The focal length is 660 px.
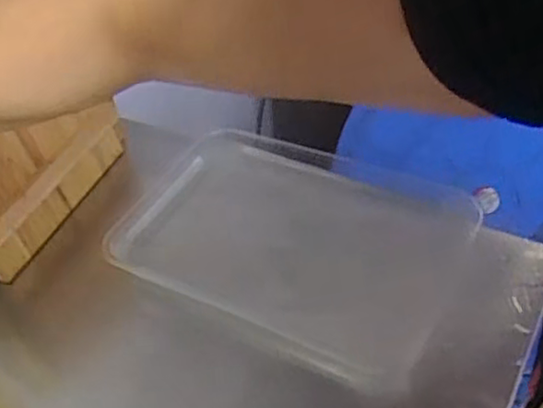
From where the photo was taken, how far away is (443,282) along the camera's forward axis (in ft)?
2.608

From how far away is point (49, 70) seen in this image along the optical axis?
0.323 meters

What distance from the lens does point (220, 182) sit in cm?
93.0

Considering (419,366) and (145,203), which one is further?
(145,203)

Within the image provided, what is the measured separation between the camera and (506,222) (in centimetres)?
95.4

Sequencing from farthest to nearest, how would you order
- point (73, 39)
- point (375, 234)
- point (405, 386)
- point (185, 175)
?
1. point (185, 175)
2. point (375, 234)
3. point (405, 386)
4. point (73, 39)

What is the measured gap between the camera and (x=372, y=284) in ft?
2.602

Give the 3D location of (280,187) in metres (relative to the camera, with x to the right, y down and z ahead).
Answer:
(0.013, -0.022, 0.919)

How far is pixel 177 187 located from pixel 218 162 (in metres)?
0.070

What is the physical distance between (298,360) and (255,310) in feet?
0.259

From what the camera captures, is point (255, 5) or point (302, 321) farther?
point (302, 321)

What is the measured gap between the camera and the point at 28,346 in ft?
3.428

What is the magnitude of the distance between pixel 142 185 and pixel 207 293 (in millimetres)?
382

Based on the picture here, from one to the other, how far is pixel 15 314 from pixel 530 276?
2.451ft

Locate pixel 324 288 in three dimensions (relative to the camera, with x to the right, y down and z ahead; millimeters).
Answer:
(63, 101, 794)

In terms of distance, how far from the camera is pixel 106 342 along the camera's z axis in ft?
3.636

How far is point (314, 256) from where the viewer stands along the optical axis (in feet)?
2.726

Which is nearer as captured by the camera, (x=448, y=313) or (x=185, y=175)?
(x=448, y=313)

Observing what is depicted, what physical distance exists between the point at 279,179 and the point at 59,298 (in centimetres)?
41.3

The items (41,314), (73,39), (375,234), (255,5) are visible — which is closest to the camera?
(255,5)

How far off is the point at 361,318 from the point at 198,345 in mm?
481

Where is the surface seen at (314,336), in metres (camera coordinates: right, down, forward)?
(0.049, 0.150, 0.750)

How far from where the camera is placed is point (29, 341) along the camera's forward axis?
1042mm
